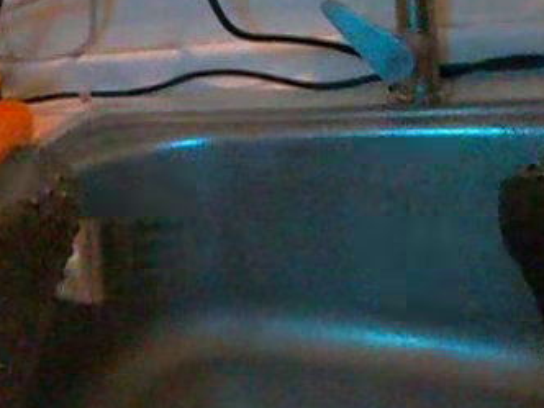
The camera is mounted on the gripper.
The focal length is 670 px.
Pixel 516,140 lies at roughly 39 centimetres from the camera.
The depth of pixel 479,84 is 45 centimetres.
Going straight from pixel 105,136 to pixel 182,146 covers 7 centimetres.
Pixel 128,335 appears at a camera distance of 49 centimetres.
